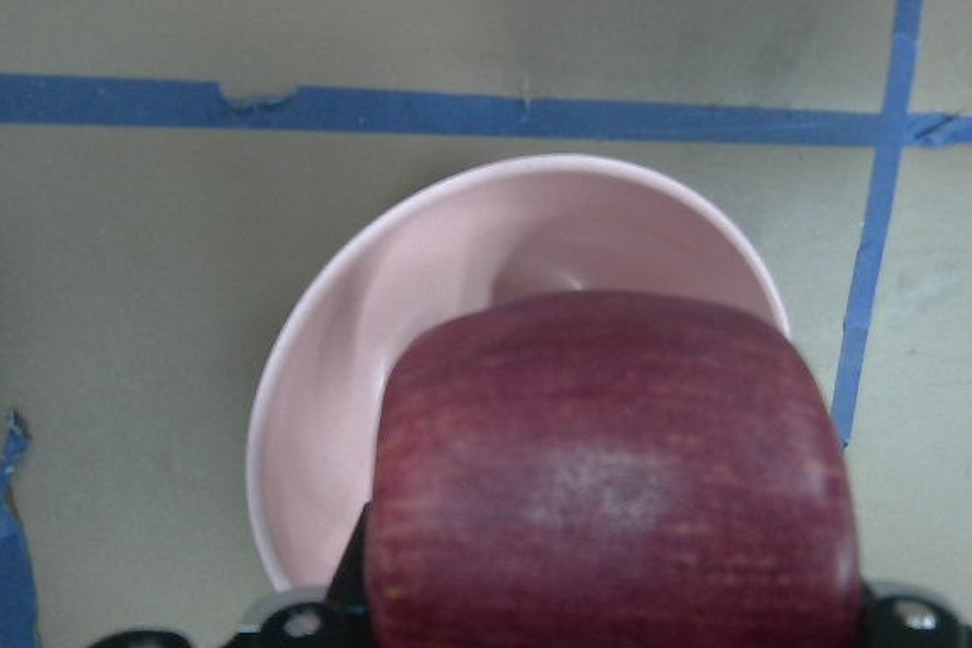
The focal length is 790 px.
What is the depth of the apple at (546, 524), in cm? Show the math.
Actual size ≈ 6.7 cm
Opposite edges: (370, 524), (852, 524)
Size in pixels = 852 - 370 = 482 px
Depth = focal length · actual size / size in pixels = 790 · 6.7 / 482 = 11.0 cm
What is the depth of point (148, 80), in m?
0.169
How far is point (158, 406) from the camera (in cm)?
19.0
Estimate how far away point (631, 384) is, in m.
0.112
